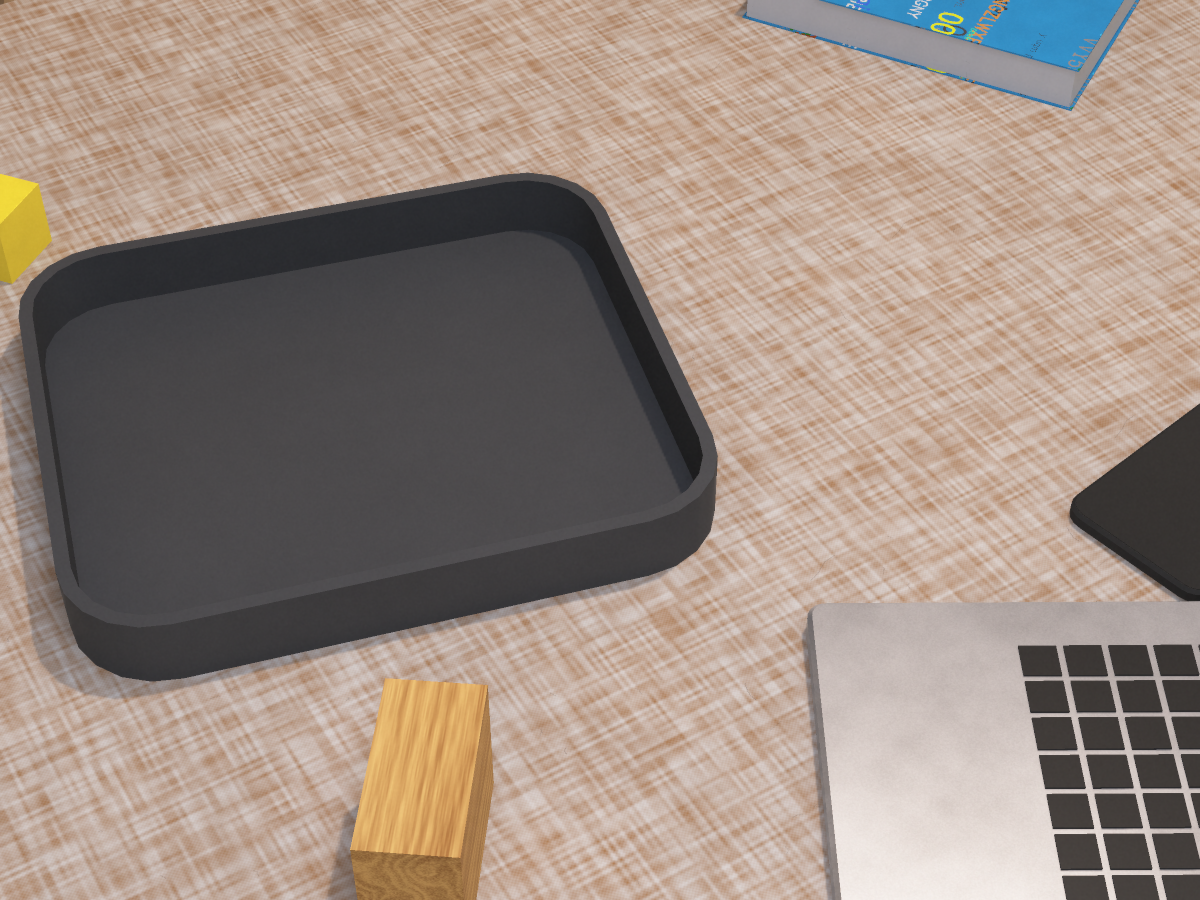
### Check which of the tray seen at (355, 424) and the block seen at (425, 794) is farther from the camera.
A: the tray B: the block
A

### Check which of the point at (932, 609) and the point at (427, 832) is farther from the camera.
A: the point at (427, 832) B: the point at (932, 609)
B

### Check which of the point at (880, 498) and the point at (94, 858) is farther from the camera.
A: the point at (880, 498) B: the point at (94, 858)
A

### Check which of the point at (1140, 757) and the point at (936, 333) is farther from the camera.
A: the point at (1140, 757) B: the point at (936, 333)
B

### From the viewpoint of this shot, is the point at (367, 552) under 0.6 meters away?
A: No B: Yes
A

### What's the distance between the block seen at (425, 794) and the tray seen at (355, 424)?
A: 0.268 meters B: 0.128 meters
A

